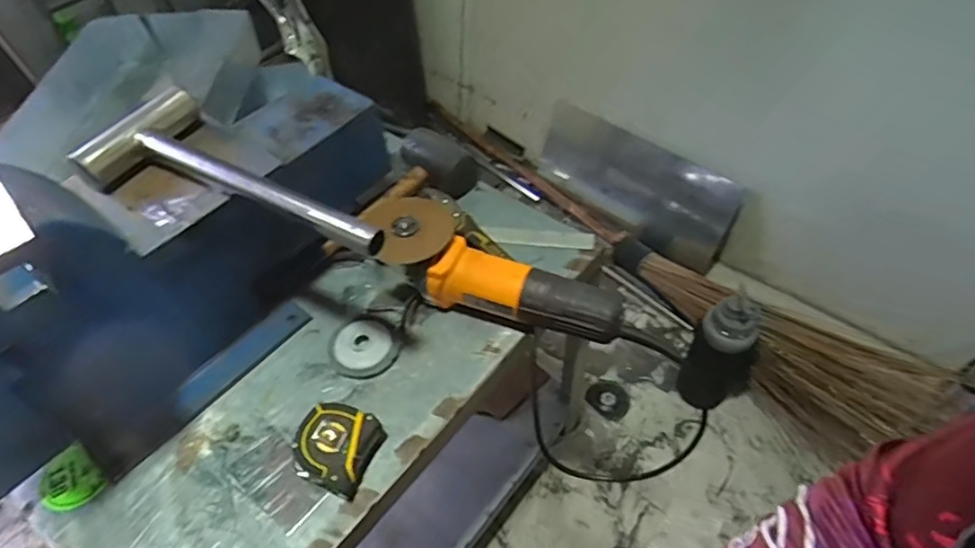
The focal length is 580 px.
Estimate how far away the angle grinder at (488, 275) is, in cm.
63.7
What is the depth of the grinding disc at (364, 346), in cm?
63.4
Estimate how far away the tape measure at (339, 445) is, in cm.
54.8
